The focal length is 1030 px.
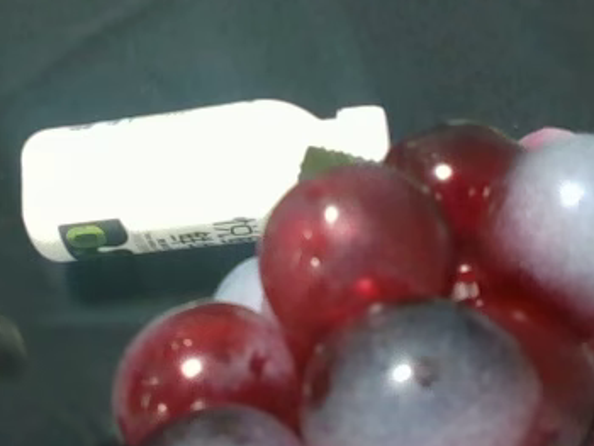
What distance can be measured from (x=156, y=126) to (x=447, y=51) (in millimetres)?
140

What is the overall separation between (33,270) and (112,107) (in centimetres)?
8.2

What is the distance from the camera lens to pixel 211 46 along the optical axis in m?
0.455

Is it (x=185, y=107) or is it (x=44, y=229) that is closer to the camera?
(x=44, y=229)

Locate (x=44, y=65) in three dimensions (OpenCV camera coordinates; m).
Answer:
(-0.114, -0.071, 0.459)

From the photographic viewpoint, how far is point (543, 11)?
0.461 metres

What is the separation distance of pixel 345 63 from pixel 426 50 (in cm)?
3.6

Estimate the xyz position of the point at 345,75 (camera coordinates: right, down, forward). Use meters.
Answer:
(0.021, -0.065, 0.454)

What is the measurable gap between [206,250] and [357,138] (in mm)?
100

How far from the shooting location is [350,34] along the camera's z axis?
457mm

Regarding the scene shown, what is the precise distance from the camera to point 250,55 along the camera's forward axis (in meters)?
0.453

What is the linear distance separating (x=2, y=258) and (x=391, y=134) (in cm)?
18.2

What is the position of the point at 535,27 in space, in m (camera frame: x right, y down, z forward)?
(0.103, -0.085, 0.461)

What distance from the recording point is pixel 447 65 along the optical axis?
0.459 meters

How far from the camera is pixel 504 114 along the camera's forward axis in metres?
0.454

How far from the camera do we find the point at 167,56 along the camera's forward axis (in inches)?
17.91

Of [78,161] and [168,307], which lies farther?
[168,307]

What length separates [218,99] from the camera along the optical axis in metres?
0.450

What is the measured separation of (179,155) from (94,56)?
0.096 metres

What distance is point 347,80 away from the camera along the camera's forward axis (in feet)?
1.489
